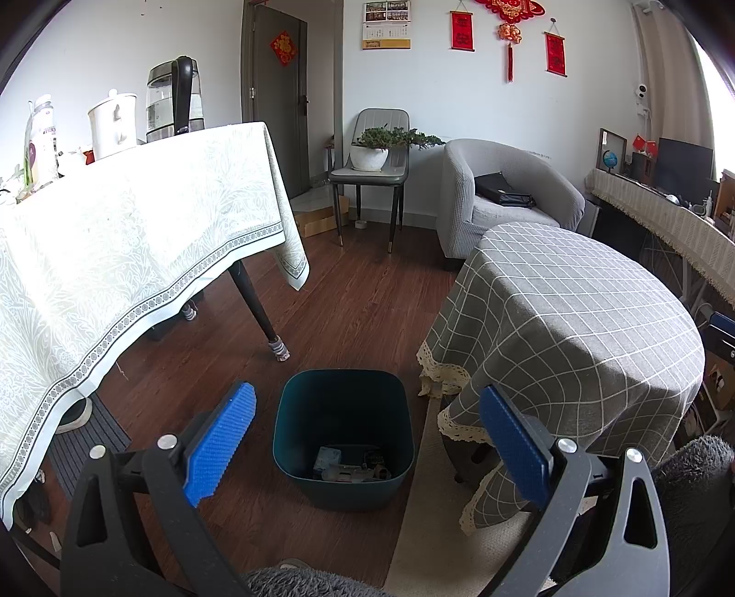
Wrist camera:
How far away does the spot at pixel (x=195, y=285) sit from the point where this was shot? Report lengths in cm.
Its depth is about 43.9 cm.
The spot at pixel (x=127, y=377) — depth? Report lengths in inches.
The camera is 30.5 in from the spot at pixel (x=127, y=377).
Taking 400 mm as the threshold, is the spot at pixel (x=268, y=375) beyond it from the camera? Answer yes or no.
yes
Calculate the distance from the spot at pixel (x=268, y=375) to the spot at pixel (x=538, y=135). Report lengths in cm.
Estimated: 195.9 cm.
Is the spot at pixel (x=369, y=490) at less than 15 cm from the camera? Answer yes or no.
no
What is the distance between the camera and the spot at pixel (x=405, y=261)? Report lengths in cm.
Maybe 148.0 cm.
